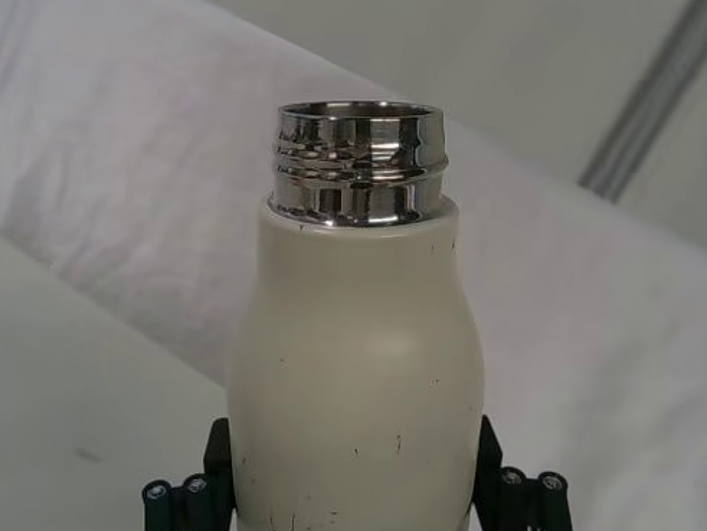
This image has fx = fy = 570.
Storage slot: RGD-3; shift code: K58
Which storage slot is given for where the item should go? The item should go in storage slot RGD-3.
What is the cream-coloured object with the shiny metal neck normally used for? Holding drinks
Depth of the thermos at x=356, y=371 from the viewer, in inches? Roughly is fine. Roughly 5 inches.
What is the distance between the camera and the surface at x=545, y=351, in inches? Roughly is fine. Roughly 20 inches.
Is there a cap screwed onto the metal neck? No, it's uncapped
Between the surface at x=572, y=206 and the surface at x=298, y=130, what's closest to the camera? The surface at x=298, y=130.
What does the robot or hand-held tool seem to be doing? Gripping a bottle
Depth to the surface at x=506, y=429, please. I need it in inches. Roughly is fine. Roughly 21 inches.
